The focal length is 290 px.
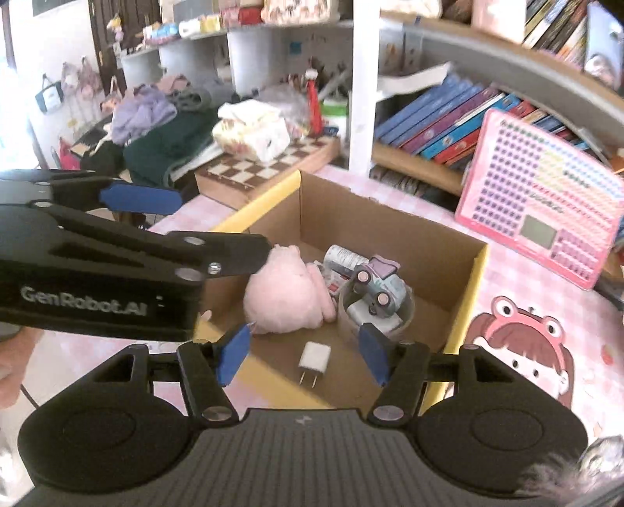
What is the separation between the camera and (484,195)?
412mm

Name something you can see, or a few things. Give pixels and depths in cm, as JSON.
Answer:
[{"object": "yellow cardboard box", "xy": [473, 280], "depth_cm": 22.8}, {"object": "pink plush toy", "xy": [280, 296], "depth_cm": 28.0}, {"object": "white plug adapter", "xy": [314, 360], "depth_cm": 27.1}]

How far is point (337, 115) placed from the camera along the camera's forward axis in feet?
1.915

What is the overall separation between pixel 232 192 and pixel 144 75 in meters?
1.122

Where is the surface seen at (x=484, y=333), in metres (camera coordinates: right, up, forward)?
(0.230, -0.089, 0.307)

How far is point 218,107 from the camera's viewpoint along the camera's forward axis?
1.900 feet

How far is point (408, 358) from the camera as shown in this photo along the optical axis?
8.1 cm

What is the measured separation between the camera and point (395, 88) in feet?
1.443

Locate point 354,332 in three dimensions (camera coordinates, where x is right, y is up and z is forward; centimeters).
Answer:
(5.6, -7.3, 29.3)

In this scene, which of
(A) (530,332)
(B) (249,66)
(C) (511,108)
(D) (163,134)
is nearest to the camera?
(A) (530,332)

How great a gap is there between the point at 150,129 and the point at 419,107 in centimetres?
58.6

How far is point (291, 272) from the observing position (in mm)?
295

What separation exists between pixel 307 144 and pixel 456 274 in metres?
0.403

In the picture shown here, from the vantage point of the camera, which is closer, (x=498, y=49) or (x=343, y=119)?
(x=498, y=49)

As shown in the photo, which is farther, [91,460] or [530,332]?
[530,332]

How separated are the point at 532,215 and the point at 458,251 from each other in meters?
0.256

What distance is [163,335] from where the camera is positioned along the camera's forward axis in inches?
2.83

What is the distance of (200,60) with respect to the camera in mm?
892
